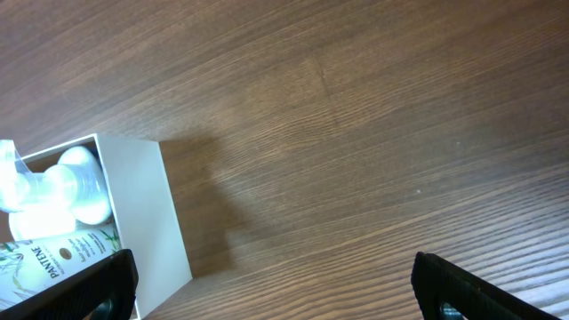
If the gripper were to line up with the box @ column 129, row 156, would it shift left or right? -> left
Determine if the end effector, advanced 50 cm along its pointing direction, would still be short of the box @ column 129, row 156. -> Nope.
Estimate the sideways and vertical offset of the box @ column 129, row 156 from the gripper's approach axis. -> Left 16.9 cm, down 5.7 cm.
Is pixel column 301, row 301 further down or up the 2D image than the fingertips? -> Down.
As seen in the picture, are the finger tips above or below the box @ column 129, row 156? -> Below.
